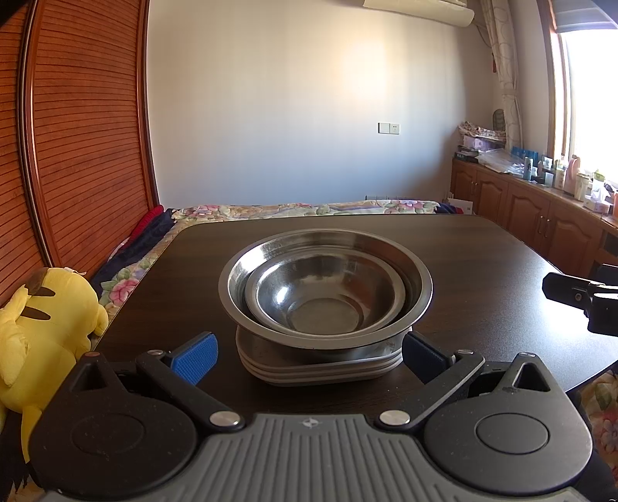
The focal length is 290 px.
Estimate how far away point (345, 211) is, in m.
1.473
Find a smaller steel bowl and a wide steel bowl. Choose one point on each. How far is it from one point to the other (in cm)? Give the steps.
Smaller steel bowl: at (320, 290), depth ≈ 29.7 cm
Wide steel bowl: at (415, 276), depth ≈ 22.8 cm
Difference across the image ≈ 7.8 cm
Depth difference = 29.7 - 22.8 = 6.9 cm
Distance = √(difference across the image² + depth difference²) = √(7.8² + 6.9²) = 10.4 cm
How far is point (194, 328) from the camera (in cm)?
29.1
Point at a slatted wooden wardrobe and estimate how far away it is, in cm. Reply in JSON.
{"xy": [78, 178], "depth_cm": 68.7}
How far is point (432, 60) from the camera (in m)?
1.762
